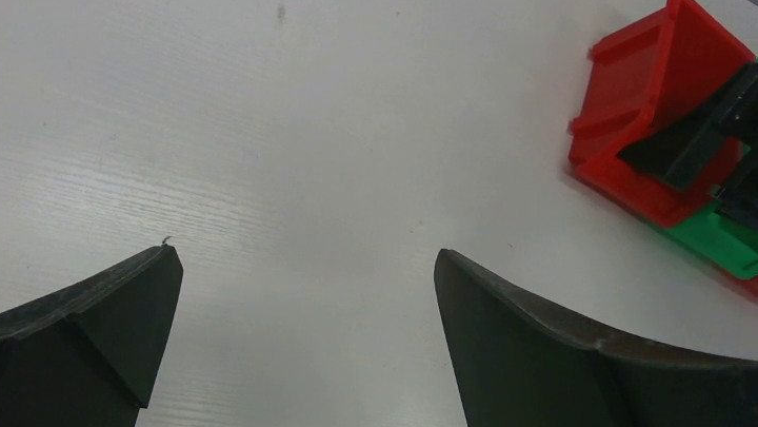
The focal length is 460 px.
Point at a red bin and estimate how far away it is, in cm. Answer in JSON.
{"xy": [656, 63], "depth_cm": 38.2}
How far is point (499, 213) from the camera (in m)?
0.395
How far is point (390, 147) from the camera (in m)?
0.365
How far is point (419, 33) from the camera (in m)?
0.390
